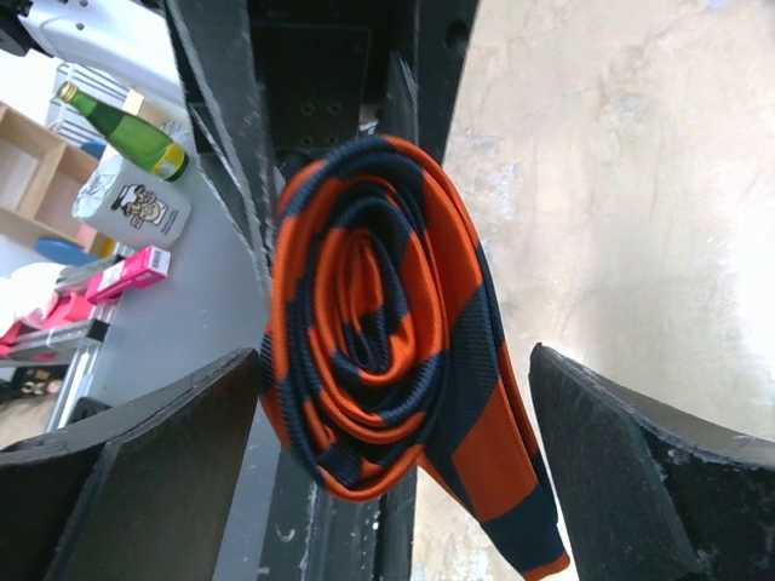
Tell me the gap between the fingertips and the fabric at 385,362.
22 millimetres.
